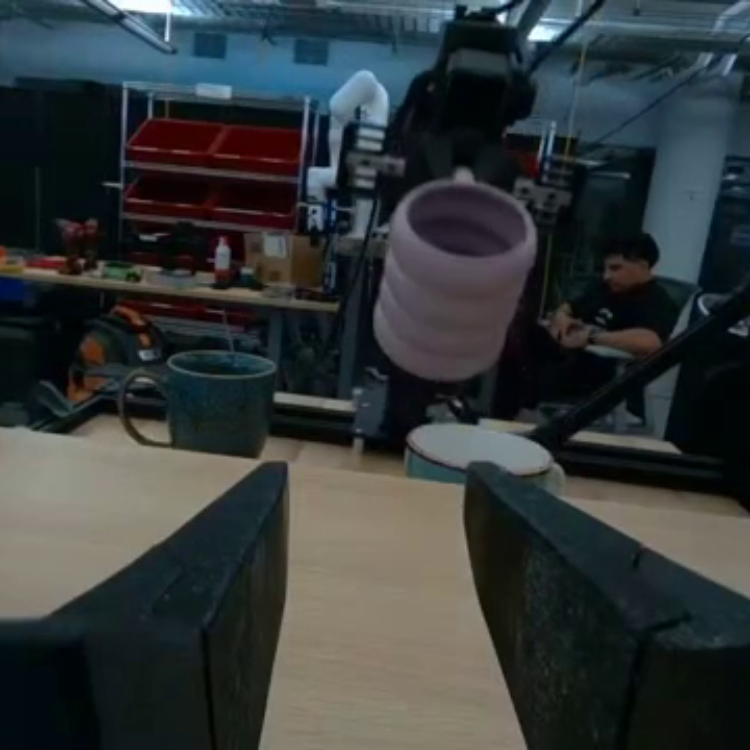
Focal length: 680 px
Query: Express, in the camera's frame, the shift needed to bring the ribbed lavender mug at pixel (459, 261) to the location of the teal-sided mug at pixel (213, 384): left/right, up/down, forward/back.
Result: 17.8 centimetres to the left, 6.9 centimetres down, 23.6 centimetres forward
Query: Would the robot find the ribbed lavender mug at pixel (459, 261) narrow enough for its fingers, which open to 20 centimetres?
Result: yes
